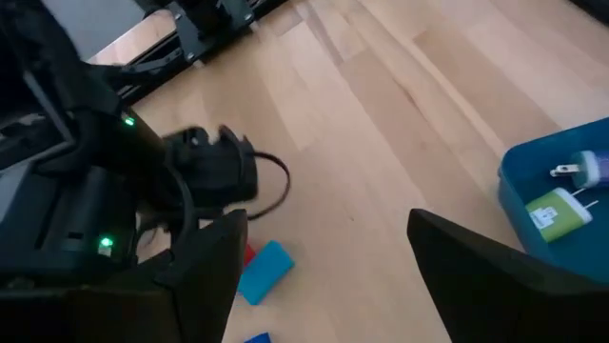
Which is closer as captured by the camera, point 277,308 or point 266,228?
point 277,308

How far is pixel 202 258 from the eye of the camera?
0.070 m

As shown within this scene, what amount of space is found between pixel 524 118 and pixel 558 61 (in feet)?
0.235

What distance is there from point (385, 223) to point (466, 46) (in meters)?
0.224

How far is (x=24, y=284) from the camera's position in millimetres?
135

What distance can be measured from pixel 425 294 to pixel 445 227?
0.229m

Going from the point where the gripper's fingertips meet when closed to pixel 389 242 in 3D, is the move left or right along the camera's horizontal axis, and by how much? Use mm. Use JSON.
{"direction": "right", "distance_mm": 76}

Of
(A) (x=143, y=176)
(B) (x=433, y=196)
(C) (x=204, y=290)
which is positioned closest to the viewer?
(C) (x=204, y=290)

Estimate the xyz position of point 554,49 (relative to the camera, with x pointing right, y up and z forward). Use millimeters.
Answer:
(260, 124, 317)

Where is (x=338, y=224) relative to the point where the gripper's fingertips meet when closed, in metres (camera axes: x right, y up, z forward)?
(0.027, -0.041, 0.223)

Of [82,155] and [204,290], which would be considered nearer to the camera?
[204,290]

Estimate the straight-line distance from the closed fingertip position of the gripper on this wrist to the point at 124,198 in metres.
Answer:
0.123

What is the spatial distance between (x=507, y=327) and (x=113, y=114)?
0.627 ft

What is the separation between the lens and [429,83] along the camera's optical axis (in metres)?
0.351

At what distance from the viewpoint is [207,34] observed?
0.478 meters

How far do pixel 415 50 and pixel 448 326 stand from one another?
0.357 m

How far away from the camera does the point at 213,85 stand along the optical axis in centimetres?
47.3

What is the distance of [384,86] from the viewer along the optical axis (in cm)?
37.0

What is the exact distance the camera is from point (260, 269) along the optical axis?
0.328 meters

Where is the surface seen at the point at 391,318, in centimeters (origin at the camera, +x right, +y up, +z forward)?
(8.2, -13.8, 28.4)

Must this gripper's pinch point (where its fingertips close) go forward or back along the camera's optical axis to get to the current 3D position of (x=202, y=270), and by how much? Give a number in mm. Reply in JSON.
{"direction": "back", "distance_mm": 39}

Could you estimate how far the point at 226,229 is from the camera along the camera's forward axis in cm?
8.7

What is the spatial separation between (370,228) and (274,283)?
0.117 meters

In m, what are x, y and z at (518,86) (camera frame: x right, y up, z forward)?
(0.222, 0.085, 0.316)

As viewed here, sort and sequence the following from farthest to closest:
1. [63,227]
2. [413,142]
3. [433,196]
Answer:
[413,142]
[433,196]
[63,227]

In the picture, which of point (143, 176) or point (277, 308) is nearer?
point (143, 176)

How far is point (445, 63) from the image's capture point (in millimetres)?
353
